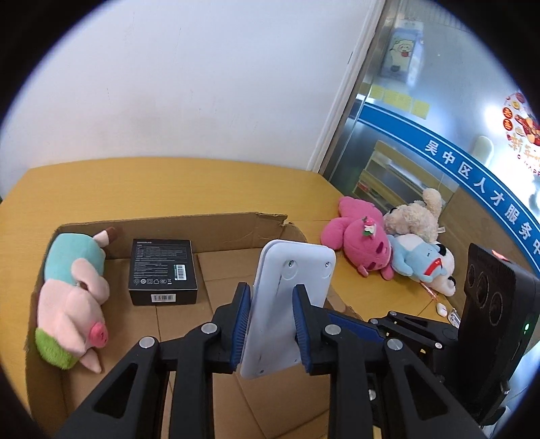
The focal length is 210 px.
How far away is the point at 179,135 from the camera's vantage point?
0.633 metres

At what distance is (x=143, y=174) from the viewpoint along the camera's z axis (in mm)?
528

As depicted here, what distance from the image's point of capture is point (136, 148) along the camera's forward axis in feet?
1.916

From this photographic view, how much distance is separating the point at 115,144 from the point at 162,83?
0.872ft

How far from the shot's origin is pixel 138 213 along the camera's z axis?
40.1 centimetres

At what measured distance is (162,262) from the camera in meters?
0.274

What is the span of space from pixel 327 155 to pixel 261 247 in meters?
0.727

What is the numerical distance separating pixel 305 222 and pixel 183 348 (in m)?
0.550

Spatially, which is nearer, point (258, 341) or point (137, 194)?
point (258, 341)

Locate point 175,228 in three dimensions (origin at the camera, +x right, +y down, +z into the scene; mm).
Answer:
(-159, -10, 319)

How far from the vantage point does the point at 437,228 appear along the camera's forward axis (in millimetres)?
530

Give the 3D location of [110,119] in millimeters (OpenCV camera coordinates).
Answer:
(-547, -390, 462)

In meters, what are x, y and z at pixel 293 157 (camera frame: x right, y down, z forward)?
(0.102, -0.355, 0.912)

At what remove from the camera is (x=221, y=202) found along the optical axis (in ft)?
1.761

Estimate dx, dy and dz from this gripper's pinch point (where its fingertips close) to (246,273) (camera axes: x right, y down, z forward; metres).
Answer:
(-0.044, 0.036, 0.240)

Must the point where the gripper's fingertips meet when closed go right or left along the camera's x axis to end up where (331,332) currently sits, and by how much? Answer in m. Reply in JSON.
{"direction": "right", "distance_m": 0.025}

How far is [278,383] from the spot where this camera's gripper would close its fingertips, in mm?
197

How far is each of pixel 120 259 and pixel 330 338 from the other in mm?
361

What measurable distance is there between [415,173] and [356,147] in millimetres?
329

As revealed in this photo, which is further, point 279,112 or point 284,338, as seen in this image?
point 279,112

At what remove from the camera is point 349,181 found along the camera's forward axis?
3.079 feet

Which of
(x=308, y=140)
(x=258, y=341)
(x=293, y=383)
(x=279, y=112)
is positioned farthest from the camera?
(x=308, y=140)

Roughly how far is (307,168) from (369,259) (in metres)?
0.667

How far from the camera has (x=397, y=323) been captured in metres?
0.145

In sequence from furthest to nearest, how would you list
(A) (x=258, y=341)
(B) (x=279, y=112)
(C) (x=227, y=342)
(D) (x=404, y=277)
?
(B) (x=279, y=112) → (D) (x=404, y=277) → (A) (x=258, y=341) → (C) (x=227, y=342)

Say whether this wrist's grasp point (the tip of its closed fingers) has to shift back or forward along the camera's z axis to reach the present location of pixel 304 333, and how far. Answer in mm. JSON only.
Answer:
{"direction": "back", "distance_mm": 51}

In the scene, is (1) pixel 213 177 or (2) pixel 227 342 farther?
(1) pixel 213 177
